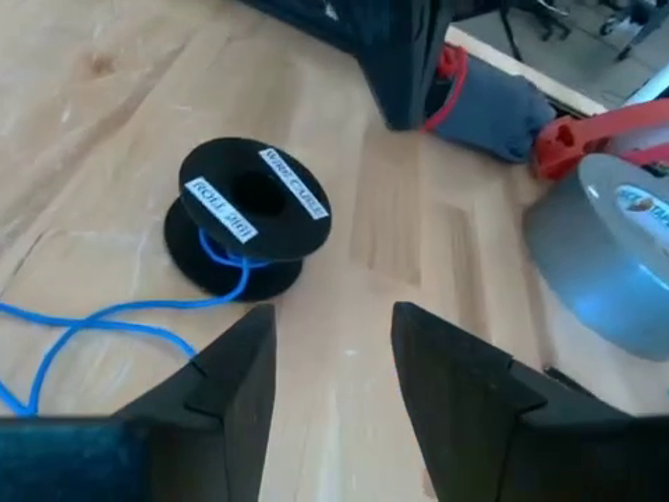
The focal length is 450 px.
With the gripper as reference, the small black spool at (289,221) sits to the left.
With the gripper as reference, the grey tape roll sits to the right.
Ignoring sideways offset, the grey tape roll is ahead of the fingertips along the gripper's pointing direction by 138 millimeters.
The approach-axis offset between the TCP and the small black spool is 86 millimeters.
